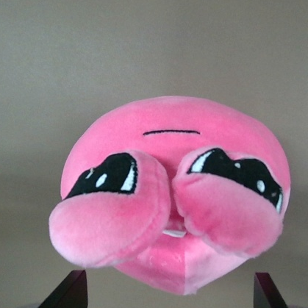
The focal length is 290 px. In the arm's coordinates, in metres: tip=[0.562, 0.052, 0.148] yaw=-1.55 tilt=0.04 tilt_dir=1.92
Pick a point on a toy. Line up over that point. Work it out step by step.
Toy: at (176, 183)
Going straight down, the gripper lands at: (175, 269)
Offset right in the image ≈ 0.004 m
Offset up in the image ≈ 0.060 m
Image right, in the arm's axes = (cos(yaw), sin(yaw)) = (cos(-1.55), sin(-1.55)) = (0.021, -1.000)
Image up, in the arm's axes = (-sin(yaw), cos(yaw)) = (1.000, 0.021)
Move = offset right × image right + offset up × image up = 0.004 × (0.021, -1.000) + 0.060 × (1.000, 0.021) = (0.060, -0.003) m
Goal = tip + move = (0.562, 0.052) + (0.060, -0.003) = (0.622, 0.049) m
Distance to move = √(0.060² + (-0.003)²) = 0.060 m
Lined up before the move (within 0.02 m)? 0.060 ≥ 0.02, so no
